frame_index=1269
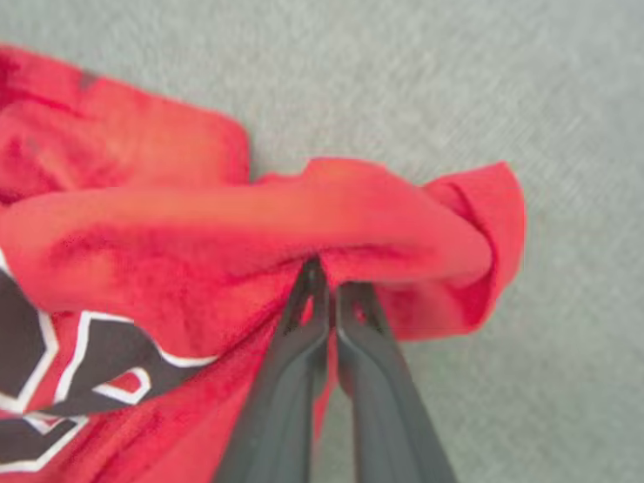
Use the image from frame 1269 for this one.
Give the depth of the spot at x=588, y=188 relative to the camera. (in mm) 176 millimeters
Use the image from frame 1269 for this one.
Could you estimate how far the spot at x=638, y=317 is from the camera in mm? 172 millimeters
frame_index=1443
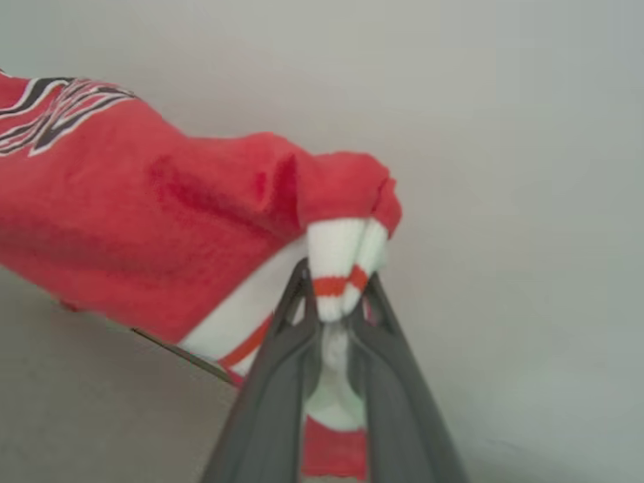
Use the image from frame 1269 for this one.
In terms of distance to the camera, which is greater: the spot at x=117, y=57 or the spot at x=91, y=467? The spot at x=117, y=57
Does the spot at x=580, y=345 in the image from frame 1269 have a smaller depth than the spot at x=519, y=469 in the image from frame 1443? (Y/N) Y
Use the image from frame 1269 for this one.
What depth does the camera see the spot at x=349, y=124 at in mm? 169 millimeters
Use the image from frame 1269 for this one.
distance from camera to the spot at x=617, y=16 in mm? 190 millimeters
